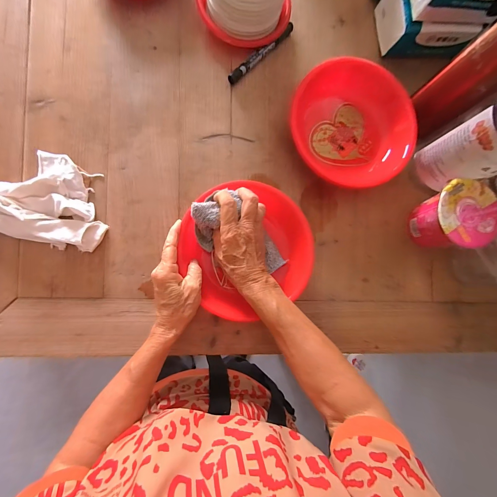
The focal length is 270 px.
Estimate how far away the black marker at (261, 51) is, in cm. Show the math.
Edge pixels: (228, 83), (293, 25)
Physical size across the view ≈ 13.4 cm
Size in pixels = sqrt((293 - 228)^2 + (83 - 25)^2) = 87 px
Depth = focal length * physical size / size in pixels = 270 * 13.4 / 87 = 41.6 cm
